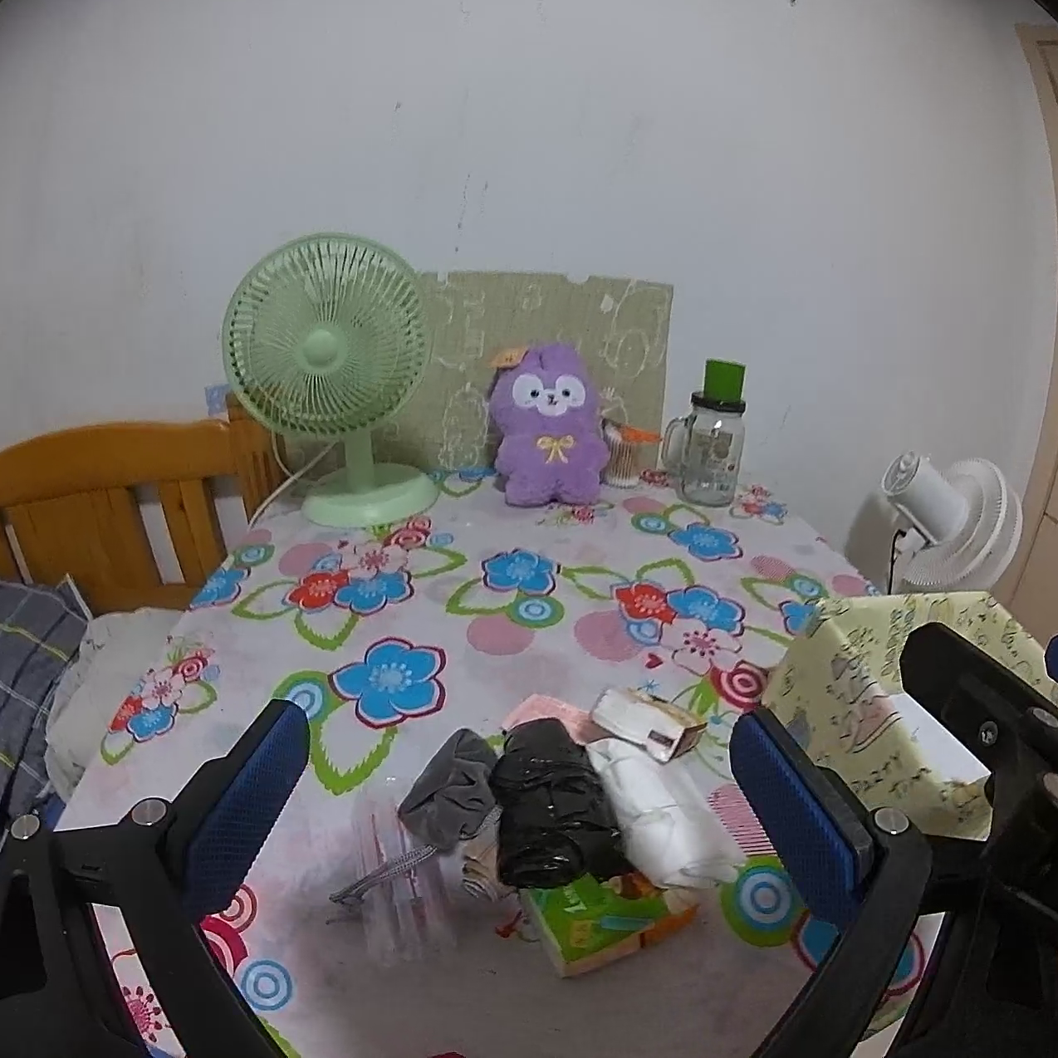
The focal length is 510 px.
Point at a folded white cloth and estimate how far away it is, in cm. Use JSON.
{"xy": [658, 810], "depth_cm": 20.0}
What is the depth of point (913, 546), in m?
0.674
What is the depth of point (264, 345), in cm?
41.5
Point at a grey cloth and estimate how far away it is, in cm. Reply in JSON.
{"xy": [450, 789], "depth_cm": 21.2}
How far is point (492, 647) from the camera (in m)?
0.384
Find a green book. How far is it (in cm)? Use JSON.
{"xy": [595, 922], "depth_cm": 17.7}
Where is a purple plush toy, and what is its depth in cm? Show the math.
Position in the image: (551, 428)
Edges: (498, 430), (602, 420)
Size in the image = sqrt((602 - 498)^2 + (430 - 420)^2) = 104 px
Real size: about 13.1 cm
Distance from the camera = focal length * real size / size in the image = 510 * 13.1 / 104 = 64.2 cm
